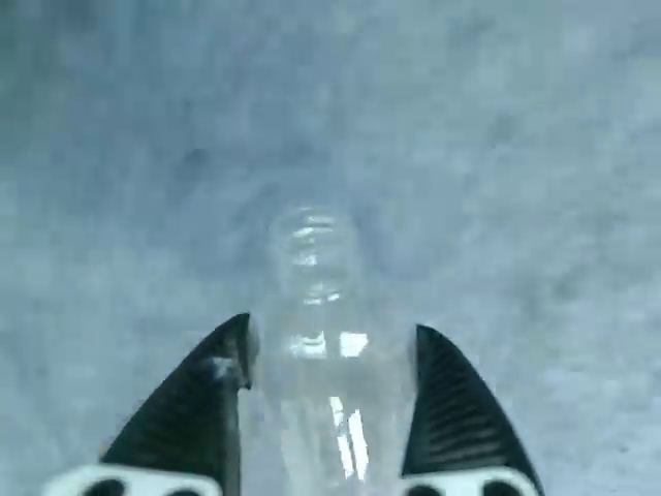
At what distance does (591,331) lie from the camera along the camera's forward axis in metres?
0.143

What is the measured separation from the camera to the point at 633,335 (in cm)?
14.3

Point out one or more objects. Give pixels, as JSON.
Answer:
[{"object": "clear bottle", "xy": [314, 300]}]

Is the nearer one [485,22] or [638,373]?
[485,22]

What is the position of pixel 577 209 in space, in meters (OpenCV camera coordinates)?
(0.063, -0.011, 0.126)

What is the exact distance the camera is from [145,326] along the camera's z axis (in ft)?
0.489

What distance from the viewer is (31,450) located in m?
0.176

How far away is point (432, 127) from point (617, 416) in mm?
119

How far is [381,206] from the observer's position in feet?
0.419

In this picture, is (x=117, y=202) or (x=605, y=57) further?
(x=117, y=202)

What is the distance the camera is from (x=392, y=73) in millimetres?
112

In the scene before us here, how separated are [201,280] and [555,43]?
0.370ft

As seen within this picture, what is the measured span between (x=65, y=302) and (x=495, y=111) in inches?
5.41

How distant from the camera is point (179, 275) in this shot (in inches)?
5.53

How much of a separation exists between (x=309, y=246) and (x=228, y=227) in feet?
0.077

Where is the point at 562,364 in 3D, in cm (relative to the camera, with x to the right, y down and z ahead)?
(7.0, 3.7, 15.0)

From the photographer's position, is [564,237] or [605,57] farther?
[564,237]

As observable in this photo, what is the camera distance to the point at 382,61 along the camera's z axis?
0.111m
